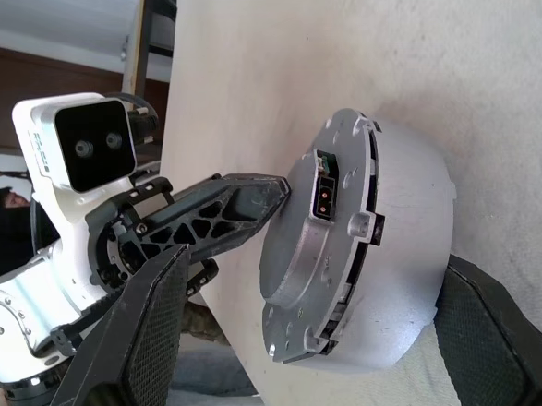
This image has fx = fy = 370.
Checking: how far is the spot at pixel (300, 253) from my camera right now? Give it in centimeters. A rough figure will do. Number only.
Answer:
10
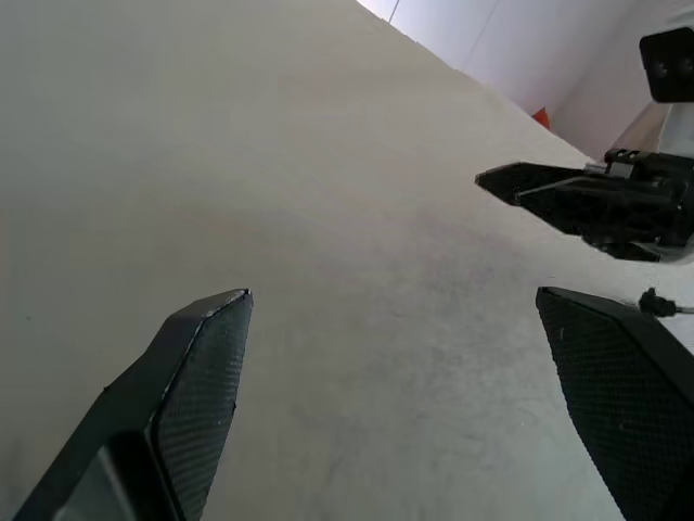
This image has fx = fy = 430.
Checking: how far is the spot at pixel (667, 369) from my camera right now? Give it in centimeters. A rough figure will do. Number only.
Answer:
6
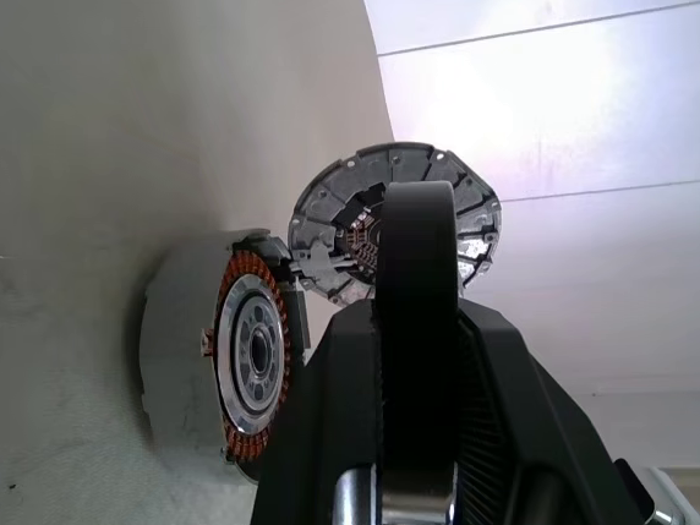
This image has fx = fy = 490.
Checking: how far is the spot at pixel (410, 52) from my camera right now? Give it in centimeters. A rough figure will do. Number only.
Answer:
67
